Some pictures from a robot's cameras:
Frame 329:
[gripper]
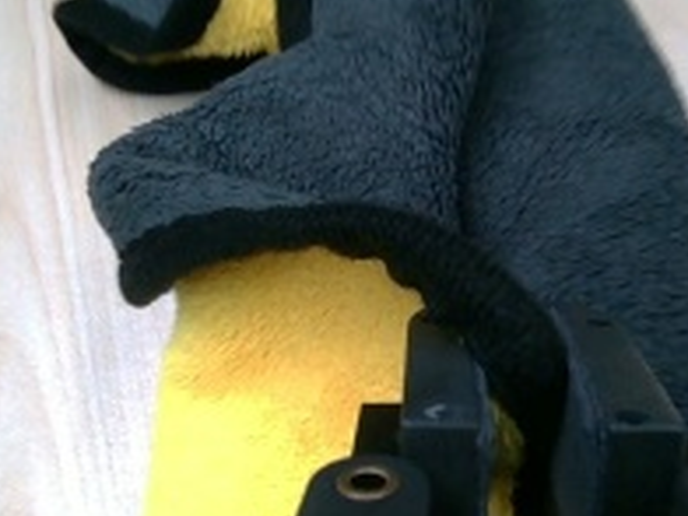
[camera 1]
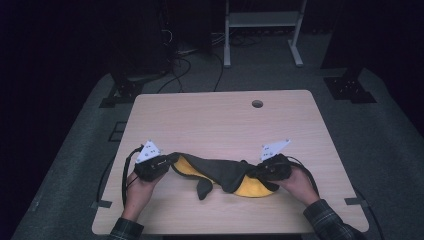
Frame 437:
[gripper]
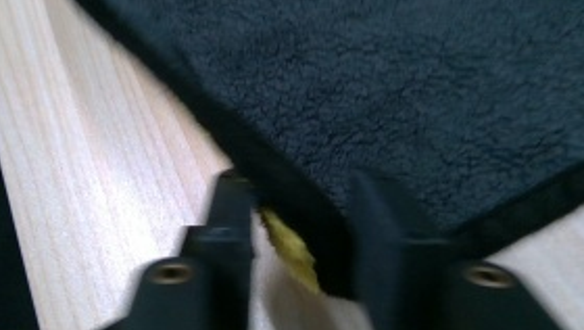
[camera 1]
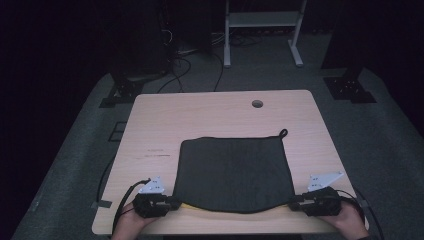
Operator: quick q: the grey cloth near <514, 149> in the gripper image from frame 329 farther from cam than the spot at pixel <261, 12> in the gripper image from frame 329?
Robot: No.
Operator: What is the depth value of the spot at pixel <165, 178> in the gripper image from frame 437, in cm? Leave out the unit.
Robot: 14
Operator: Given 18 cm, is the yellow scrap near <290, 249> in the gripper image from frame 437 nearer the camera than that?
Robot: Yes.
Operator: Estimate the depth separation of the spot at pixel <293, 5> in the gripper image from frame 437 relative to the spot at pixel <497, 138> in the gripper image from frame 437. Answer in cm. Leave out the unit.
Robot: 4
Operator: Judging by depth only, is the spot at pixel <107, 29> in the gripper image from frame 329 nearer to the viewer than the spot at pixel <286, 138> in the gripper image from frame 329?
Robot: No.
